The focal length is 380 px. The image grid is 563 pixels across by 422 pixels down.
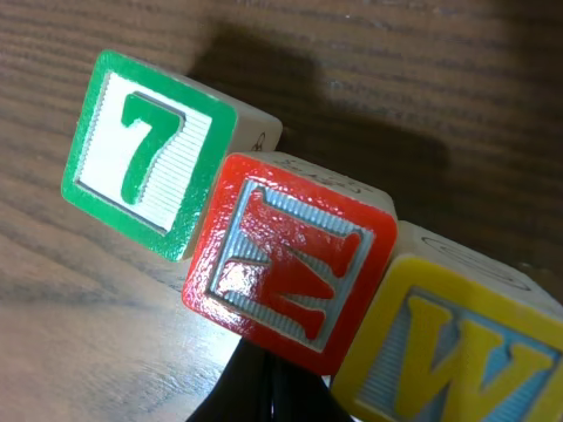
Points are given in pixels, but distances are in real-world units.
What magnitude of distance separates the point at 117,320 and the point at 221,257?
0.064 metres

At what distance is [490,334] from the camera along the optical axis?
58 mm

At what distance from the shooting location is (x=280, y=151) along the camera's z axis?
91 mm

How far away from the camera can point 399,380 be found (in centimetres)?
6.2

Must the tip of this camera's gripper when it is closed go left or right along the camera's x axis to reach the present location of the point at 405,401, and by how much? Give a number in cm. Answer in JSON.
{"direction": "right", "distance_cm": 2.4}

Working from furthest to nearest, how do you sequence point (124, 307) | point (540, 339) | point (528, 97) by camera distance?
point (124, 307) > point (528, 97) > point (540, 339)

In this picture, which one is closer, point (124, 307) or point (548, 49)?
point (548, 49)

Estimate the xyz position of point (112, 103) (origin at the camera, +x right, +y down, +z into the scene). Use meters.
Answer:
(-0.030, -0.019, 0.067)

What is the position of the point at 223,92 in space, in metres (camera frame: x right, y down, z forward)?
(-0.014, -0.029, 0.093)

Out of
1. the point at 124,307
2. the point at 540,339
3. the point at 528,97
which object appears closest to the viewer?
the point at 540,339

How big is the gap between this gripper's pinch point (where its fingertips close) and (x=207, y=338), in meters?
0.019

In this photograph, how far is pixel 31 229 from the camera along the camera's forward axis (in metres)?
0.115

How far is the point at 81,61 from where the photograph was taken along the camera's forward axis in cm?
10.2

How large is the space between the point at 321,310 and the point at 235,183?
0.025m

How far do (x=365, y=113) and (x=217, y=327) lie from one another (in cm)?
6.7

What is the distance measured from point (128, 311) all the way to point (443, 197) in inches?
3.55

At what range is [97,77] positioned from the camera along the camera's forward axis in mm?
67

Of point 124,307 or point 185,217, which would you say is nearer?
point 185,217

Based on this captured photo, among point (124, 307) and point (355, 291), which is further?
point (124, 307)

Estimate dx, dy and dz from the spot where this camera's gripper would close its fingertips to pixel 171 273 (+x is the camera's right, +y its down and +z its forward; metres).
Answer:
(-0.026, -0.017, 0.009)

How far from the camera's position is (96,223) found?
108 mm

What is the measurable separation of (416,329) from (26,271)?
0.386ft

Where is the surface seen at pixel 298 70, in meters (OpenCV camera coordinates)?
(0.004, -0.032, 0.088)

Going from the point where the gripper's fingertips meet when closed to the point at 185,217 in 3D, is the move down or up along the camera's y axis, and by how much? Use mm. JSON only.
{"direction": "up", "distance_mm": 33}

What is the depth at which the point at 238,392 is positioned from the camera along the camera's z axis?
0.060m

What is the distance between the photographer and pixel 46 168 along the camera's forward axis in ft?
0.360

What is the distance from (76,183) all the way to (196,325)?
0.171 ft
